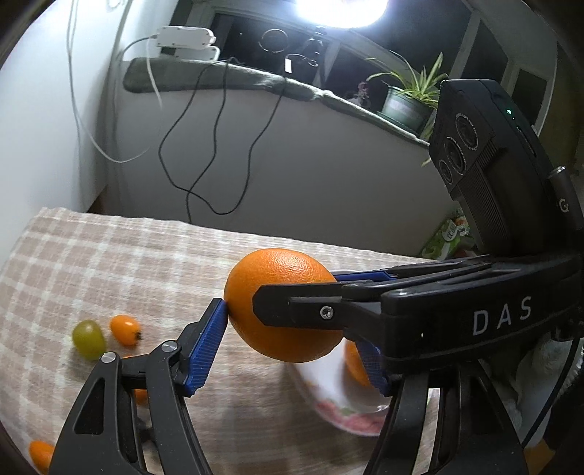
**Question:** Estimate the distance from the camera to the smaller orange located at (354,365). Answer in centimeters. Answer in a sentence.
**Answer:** The picture puts the smaller orange located at (354,365) at a depth of 16.2cm.

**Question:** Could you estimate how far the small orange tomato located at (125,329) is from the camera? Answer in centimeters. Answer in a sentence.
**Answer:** The depth of the small orange tomato located at (125,329) is 13.5cm.

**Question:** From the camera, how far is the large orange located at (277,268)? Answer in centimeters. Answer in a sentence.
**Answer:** The large orange located at (277,268) lies at roughly 11.4cm from the camera.

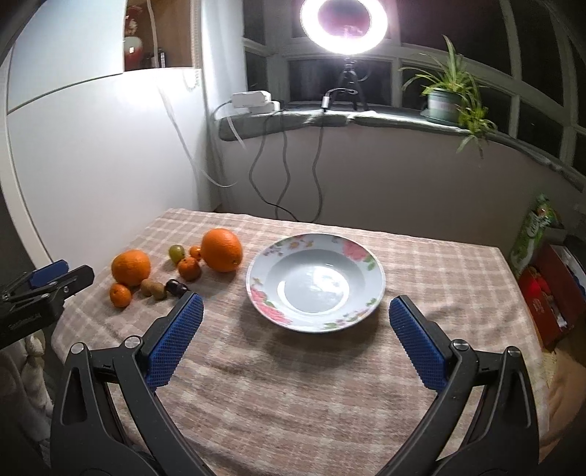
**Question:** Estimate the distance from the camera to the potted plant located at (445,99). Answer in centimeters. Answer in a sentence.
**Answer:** The picture puts the potted plant located at (445,99) at a depth of 47.0cm.

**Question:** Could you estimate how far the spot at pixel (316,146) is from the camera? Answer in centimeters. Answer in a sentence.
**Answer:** The depth of the spot at pixel (316,146) is 62.0cm.

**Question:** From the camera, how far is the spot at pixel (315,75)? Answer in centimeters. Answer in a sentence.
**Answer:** The spot at pixel (315,75) lies at roughly 116.4cm from the camera.

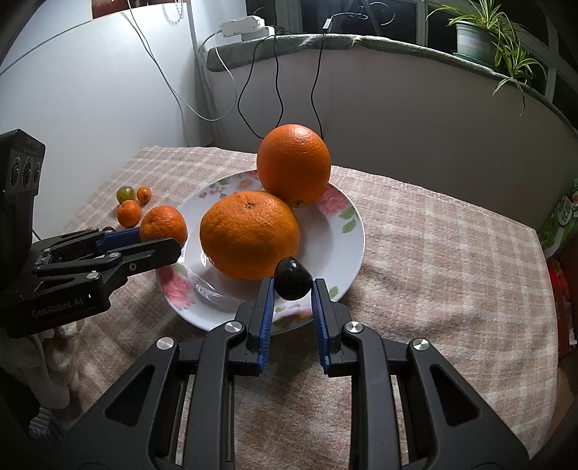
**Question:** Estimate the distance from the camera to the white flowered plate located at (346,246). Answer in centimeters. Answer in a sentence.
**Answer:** The picture puts the white flowered plate located at (346,246) at a depth of 17.2cm.

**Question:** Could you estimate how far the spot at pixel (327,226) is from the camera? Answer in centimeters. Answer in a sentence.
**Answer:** The depth of the spot at pixel (327,226) is 19.7cm.

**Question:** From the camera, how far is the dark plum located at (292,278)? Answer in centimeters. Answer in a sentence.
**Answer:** The dark plum located at (292,278) lies at roughly 11.7cm from the camera.

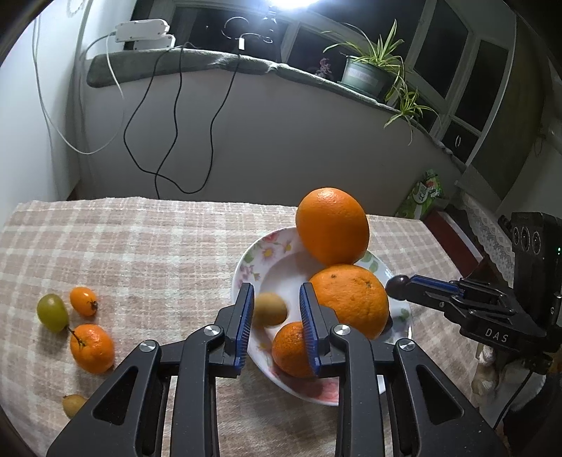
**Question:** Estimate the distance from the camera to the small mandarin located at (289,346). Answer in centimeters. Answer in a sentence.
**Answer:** The picture puts the small mandarin located at (289,346) at a depth of 11.6cm.

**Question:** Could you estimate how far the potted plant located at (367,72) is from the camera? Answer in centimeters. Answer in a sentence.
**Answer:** The depth of the potted plant located at (367,72) is 46.0cm.

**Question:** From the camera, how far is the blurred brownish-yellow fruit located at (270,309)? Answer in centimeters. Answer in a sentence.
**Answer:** The blurred brownish-yellow fruit located at (270,309) lies at roughly 13.5cm from the camera.

